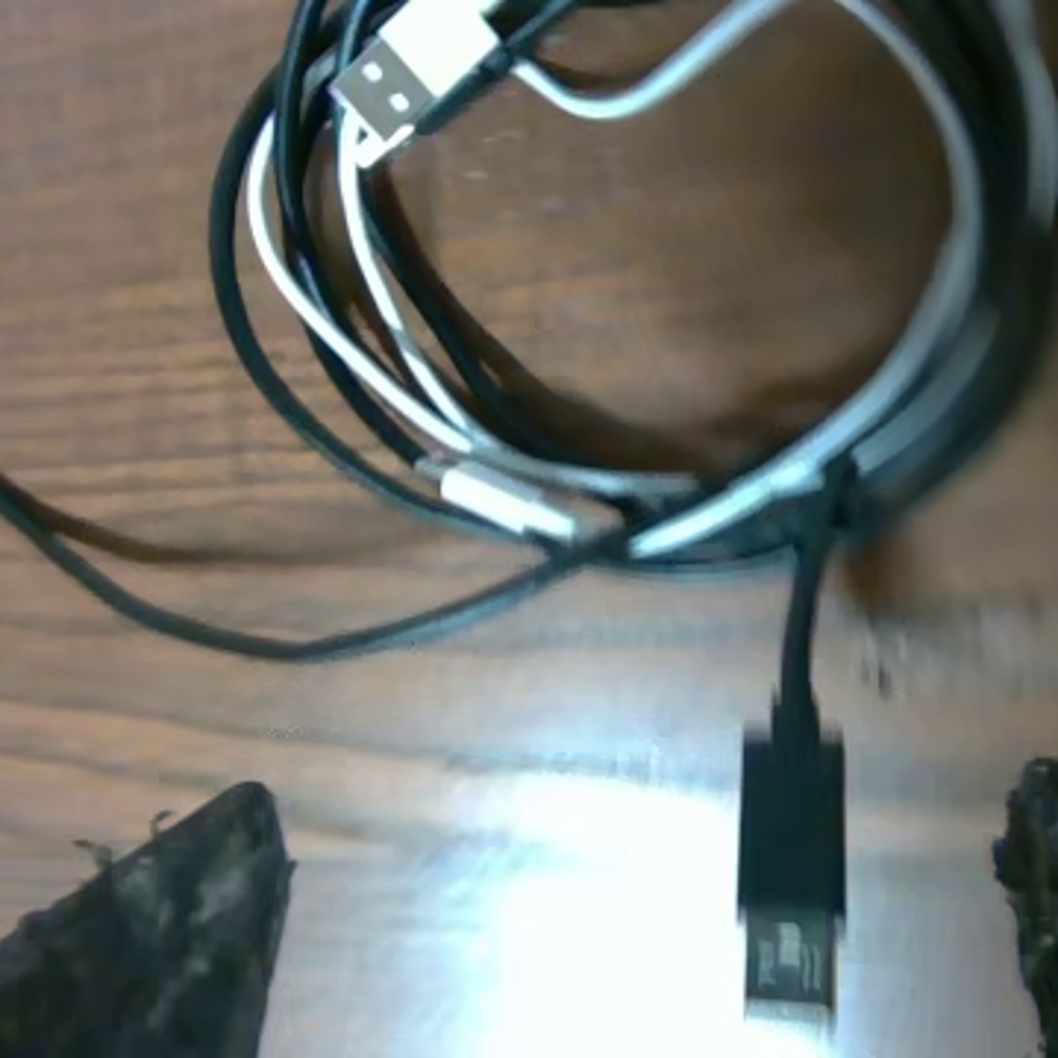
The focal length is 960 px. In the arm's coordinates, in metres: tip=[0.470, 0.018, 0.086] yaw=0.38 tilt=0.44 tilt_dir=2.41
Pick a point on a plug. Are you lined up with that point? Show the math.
Plug: at (815, 891)
Spot straight below the gripper: (719, 687)
Gap right in the picture: about 0.019 m
Gap up in the picture: about -0.016 m
Picture right, in the arm's axes = (cos(yaw), sin(yaw)) = (cos(0.38), sin(0.38)) = (0.929, 0.371)
Picture up, in the arm's axes = (-sin(yaw), cos(yaw)) = (-0.371, 0.929)
Move = gap right * picture right + gap up * picture up = 0.019 * (0.929, 0.371) + (-0.016) * (-0.371, 0.929) = (0.024, -0.008) m
Target = tip + move = (0.470, 0.018) + (0.024, -0.008) = (0.494, 0.010) m
Length of the move = sqrt(0.024^2 + (-0.008)^2) = 0.025 m
Lined up (within 0.02 m)? 0.025 >= 0.02, so no
